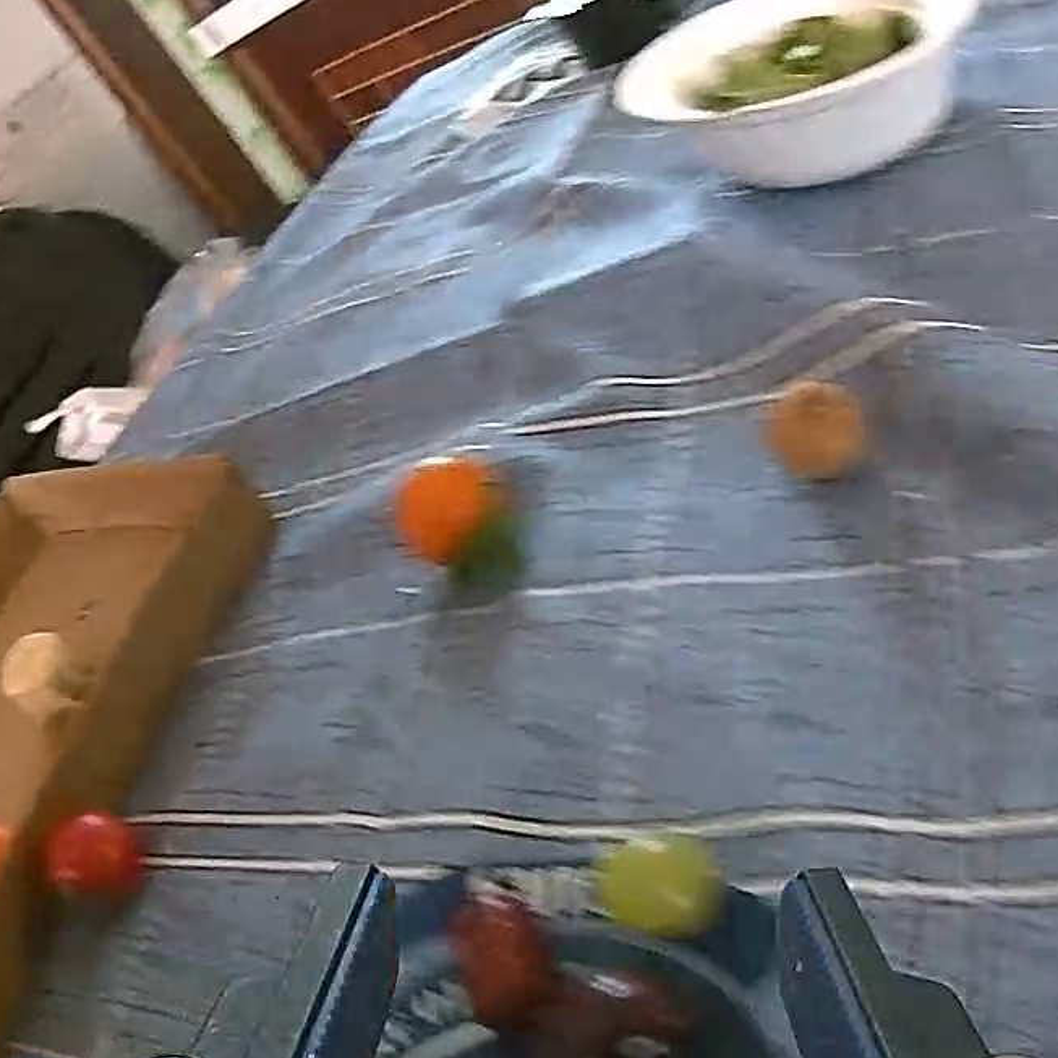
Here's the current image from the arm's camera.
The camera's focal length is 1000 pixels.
Q: Could you tell me the width of the green grape (millimetres)? Reply in plain English.
A: In reality, the green grape is 27 mm wide.
